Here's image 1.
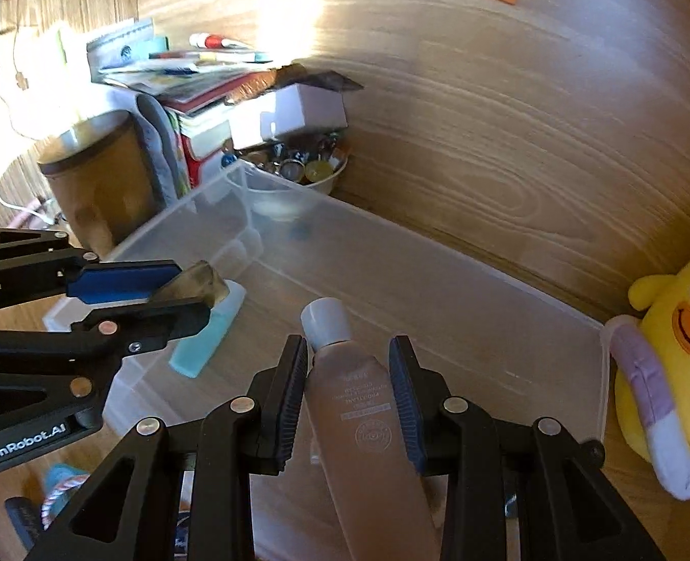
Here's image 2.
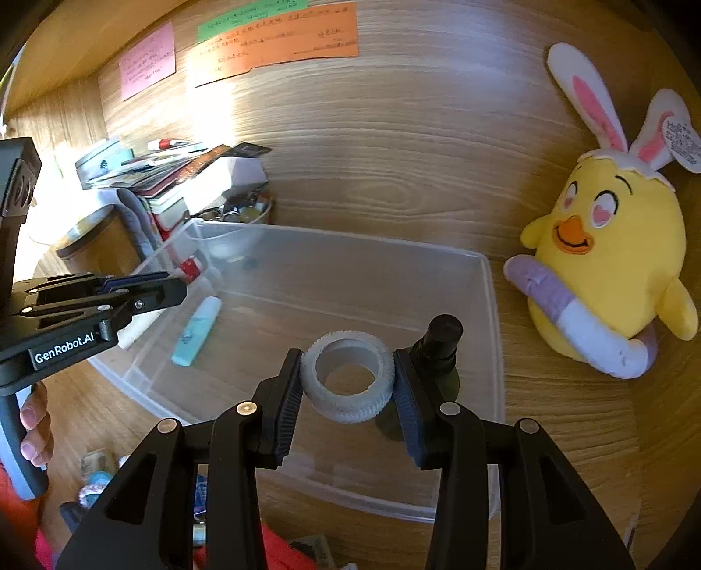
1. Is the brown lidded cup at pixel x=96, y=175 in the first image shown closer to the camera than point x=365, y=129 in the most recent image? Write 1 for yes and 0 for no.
1
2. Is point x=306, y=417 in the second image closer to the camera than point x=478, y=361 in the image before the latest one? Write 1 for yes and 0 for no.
1
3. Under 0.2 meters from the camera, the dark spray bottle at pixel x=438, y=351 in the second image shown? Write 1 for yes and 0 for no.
1
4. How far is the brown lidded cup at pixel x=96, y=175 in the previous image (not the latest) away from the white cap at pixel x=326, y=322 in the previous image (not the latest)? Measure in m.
approximately 0.195 meters
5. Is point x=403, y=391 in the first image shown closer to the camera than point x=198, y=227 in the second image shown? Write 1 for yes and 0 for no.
1
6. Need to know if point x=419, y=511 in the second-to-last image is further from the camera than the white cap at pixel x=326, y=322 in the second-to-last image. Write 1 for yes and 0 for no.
0
